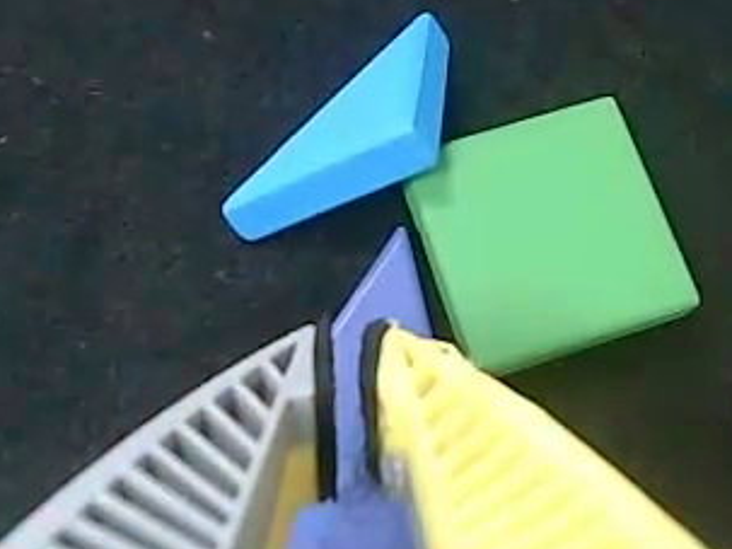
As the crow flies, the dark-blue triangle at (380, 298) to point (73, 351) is 0.046 m.
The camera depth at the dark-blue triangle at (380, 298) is 0.158 m.
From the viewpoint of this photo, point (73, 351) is 0.165 m away.
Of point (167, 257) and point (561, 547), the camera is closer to point (561, 547).
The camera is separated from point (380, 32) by 0.181 m.
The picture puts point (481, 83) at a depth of 0.179 m.
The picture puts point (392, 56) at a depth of 0.173 m.
